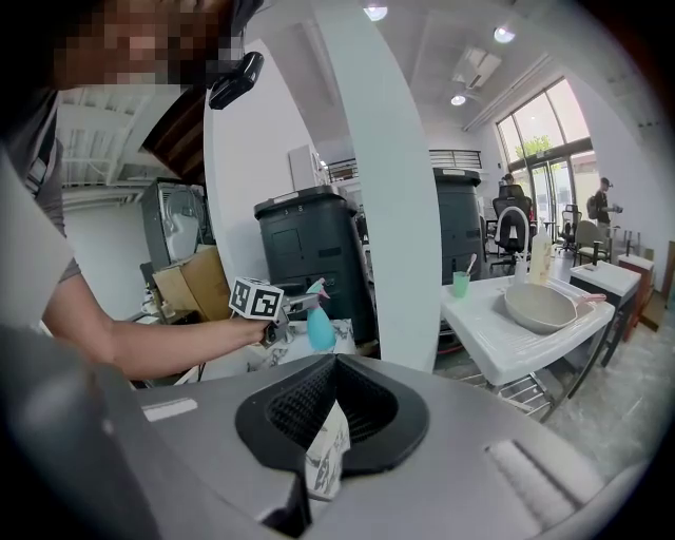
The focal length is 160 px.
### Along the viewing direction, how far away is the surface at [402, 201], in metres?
0.403 m

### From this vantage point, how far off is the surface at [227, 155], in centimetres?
76.3 cm

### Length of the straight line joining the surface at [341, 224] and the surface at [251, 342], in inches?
27.0 in

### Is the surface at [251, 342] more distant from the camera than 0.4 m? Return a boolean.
False

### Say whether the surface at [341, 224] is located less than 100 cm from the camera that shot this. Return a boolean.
True

